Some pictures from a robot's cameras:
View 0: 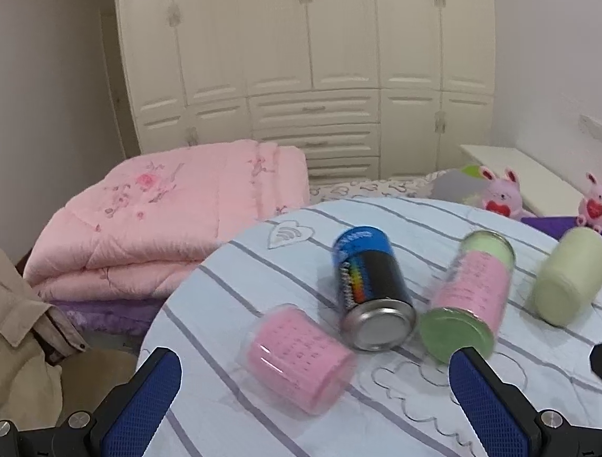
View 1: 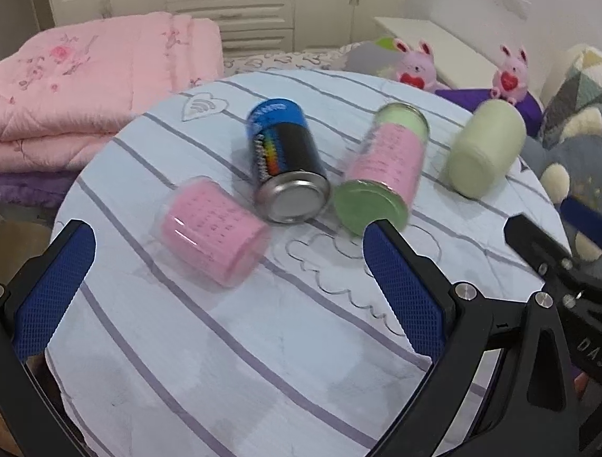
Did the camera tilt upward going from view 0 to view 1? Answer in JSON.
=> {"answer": "no"}
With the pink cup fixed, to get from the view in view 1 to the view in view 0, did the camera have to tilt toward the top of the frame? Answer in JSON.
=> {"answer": "yes"}
